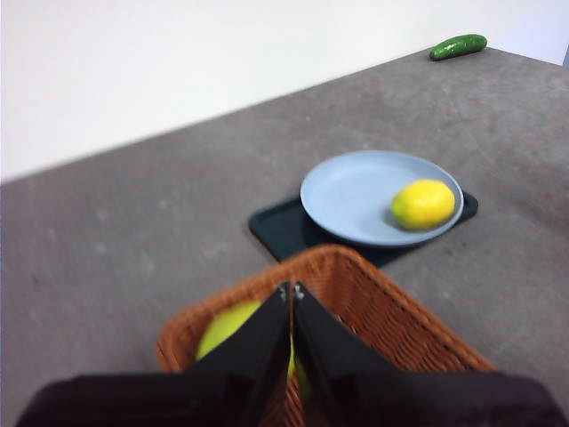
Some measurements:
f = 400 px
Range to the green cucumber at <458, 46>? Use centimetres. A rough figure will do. 97 cm from the camera.
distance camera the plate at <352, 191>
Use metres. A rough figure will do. It's 0.56 m away.
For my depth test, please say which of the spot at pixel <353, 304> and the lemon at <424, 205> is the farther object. The lemon at <424, 205> is further.
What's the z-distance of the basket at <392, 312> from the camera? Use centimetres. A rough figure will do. Estimated at 34 cm.
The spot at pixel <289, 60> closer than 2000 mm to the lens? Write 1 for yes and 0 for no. 1
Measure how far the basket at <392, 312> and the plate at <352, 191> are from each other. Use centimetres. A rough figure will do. Close to 25 cm.
